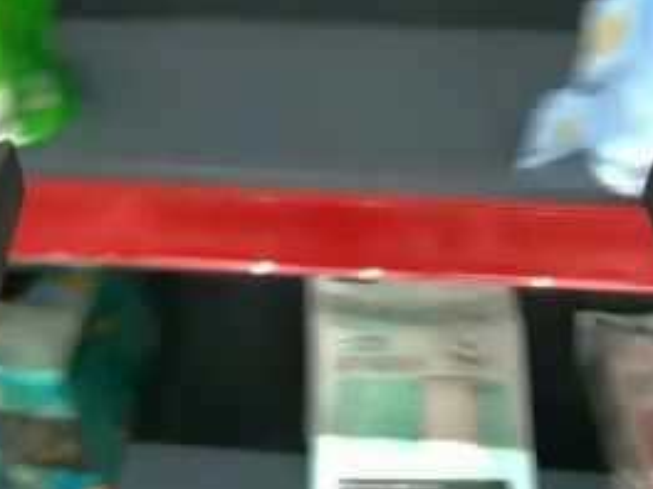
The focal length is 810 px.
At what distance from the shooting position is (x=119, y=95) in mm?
413

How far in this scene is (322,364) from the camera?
0.661 metres

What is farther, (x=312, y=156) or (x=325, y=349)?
(x=325, y=349)

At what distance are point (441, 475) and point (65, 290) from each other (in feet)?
1.053

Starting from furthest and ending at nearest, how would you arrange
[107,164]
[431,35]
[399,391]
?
1. [399,391]
2. [431,35]
3. [107,164]

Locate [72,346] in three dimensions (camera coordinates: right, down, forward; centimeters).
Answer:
(-17.6, 7.1, 55.7)

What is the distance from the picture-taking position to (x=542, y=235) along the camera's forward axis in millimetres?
371

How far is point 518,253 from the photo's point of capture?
1.227 feet

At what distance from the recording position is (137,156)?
0.377 meters

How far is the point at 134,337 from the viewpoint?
694mm

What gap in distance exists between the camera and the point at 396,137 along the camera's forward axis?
0.394m

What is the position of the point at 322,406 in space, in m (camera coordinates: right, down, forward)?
(-0.004, 0.129, 0.656)

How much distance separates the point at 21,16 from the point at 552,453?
1.926 ft

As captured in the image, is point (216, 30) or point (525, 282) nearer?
point (525, 282)

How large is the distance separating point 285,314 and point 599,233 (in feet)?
1.575

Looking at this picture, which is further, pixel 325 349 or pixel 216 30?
pixel 325 349

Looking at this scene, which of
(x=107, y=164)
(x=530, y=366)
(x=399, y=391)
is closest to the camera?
(x=107, y=164)

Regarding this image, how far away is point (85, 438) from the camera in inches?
23.63

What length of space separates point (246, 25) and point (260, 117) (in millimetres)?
89

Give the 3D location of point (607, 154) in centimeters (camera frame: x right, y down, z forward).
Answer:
(12.5, -4.0, 37.2)

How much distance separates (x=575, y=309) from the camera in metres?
0.810

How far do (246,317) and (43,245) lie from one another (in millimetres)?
440

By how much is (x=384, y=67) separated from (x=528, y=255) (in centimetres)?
13.2
